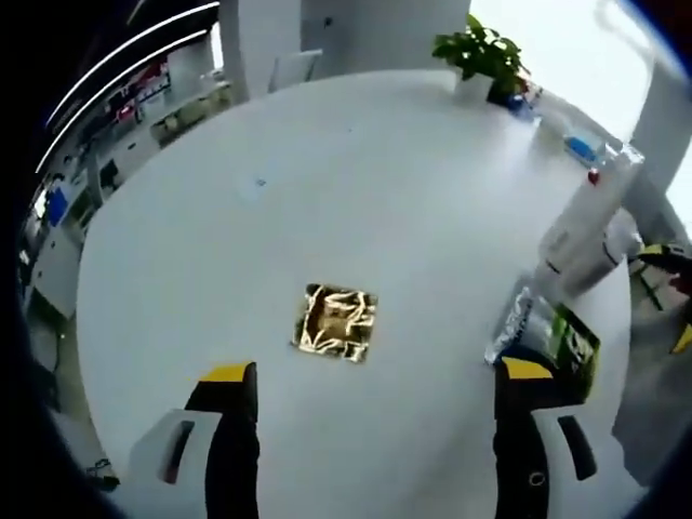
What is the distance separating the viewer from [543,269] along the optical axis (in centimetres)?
19.6

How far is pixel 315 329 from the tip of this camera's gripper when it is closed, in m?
0.072

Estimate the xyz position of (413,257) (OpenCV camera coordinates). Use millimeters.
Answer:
(46, -8, 225)

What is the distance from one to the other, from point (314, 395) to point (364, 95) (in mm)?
724

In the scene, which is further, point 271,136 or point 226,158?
point 271,136

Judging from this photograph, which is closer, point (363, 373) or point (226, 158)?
point (363, 373)

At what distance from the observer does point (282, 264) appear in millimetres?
217

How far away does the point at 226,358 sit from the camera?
0.162 meters

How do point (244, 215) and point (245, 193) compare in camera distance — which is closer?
point (244, 215)

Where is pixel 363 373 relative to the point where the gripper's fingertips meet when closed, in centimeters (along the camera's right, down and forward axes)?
(0.0, 3.3, 4.0)

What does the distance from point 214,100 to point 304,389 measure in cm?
404.3

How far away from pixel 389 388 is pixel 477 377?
0.075m

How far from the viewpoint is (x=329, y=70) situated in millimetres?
2063

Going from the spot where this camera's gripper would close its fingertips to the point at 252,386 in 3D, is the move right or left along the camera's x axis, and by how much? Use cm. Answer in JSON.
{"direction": "left", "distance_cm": 4.7}

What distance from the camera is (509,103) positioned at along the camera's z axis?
649 mm

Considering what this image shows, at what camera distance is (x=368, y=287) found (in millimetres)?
207

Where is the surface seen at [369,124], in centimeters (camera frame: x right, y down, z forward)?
(0.3, -28.8, 40.4)

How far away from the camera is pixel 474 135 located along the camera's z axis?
0.417 meters

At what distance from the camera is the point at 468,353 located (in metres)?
0.173

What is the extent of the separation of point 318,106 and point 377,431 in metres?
0.653

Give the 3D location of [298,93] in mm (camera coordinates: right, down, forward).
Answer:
(-231, -581, 584)

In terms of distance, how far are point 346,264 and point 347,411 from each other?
0.434 ft

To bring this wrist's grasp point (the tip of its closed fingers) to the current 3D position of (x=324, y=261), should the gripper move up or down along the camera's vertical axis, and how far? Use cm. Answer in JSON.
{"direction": "up", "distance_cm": 5.5}

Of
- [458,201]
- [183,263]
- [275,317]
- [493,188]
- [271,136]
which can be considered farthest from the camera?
[271,136]

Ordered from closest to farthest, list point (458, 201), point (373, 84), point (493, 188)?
point (458, 201) < point (493, 188) < point (373, 84)

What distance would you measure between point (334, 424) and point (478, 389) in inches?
4.69

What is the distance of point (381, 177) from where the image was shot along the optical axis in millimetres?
297
